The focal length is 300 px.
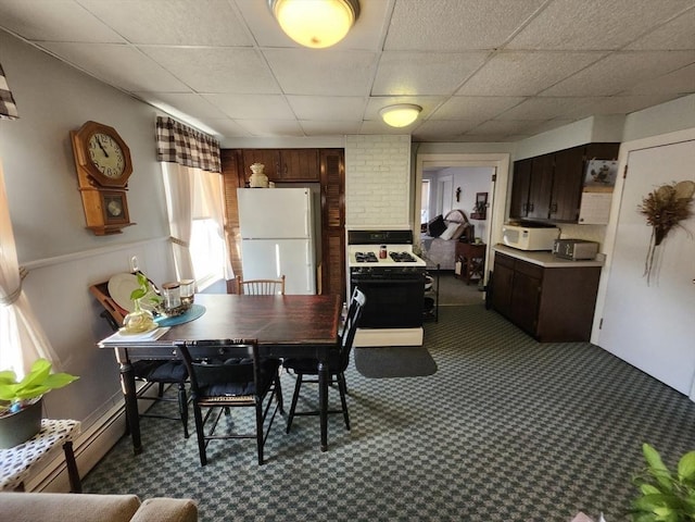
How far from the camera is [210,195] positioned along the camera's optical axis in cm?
356

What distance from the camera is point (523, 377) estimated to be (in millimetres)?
2566

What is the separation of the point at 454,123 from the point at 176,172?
9.11 ft

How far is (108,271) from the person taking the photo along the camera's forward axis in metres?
2.04

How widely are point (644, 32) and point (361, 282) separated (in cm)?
242

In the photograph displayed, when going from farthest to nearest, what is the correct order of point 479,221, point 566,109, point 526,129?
point 479,221, point 526,129, point 566,109

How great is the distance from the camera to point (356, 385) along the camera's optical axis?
249 cm

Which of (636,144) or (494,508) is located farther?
(636,144)

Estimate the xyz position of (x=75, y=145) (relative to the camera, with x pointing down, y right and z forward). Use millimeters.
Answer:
(-685, -1611, 1767)

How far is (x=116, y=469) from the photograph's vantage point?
171 cm

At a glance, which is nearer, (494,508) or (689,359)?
(494,508)

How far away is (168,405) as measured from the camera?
89.2 inches

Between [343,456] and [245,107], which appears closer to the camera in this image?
[343,456]

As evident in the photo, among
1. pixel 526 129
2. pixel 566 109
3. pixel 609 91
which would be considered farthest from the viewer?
pixel 526 129

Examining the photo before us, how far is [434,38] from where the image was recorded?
147 centimetres

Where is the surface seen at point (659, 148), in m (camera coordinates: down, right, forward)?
(-0.94, 2.61, 2.49)

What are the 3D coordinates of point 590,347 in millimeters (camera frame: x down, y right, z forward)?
(901, 2532, 3113)

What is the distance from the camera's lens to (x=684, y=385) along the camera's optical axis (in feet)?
7.68

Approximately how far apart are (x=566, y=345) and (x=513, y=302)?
2.20ft

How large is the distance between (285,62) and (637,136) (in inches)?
123

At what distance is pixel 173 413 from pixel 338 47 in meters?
2.61

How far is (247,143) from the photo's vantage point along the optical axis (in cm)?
379

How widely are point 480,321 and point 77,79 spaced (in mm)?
4298
